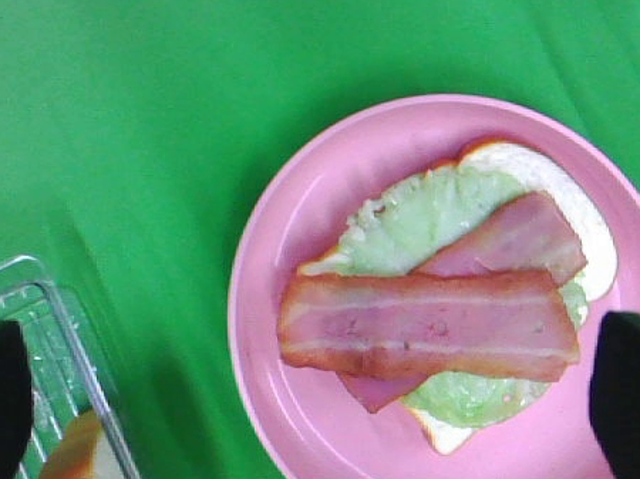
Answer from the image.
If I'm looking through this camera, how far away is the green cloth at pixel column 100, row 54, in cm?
35.4 centimetres
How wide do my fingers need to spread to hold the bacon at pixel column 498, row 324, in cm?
4.4 centimetres
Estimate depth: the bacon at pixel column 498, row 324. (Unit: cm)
32.2 centimetres
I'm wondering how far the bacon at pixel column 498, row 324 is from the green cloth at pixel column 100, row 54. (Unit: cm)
23.3 centimetres
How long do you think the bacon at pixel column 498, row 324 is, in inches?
5.2 inches
